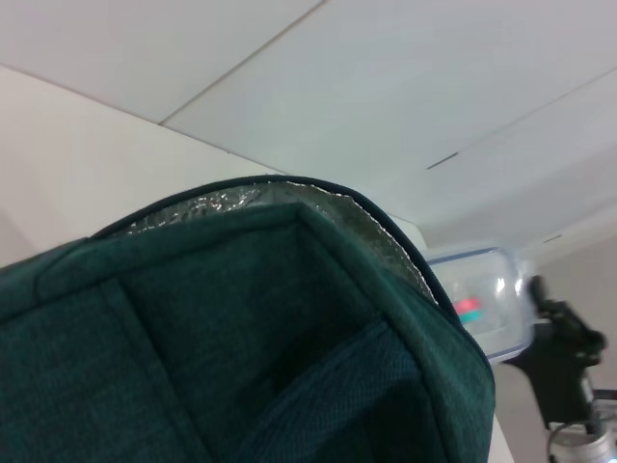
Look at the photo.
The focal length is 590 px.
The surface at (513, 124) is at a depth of 0.705 m.
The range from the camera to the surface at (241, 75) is 0.477 m.
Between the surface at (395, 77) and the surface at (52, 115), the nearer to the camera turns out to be the surface at (52, 115).
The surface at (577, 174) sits 0.945 m from the camera.
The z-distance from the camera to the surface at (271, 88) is 0.504 m.
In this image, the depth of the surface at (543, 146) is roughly 0.794 m.
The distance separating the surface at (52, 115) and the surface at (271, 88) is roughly 0.178 m.
